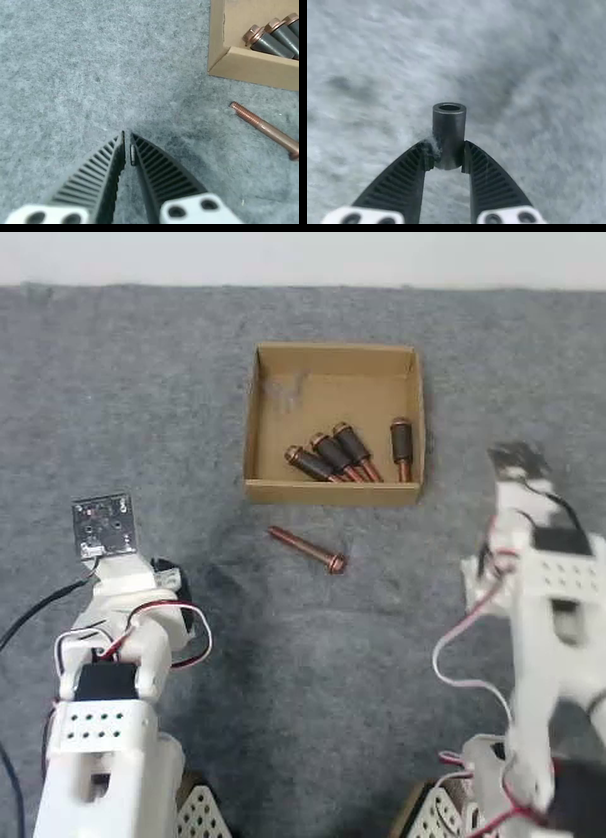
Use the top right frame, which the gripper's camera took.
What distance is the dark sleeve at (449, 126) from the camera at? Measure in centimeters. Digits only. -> 11.0
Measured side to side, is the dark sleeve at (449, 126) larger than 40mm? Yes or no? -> no
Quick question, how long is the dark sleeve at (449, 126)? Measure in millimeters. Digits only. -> 38
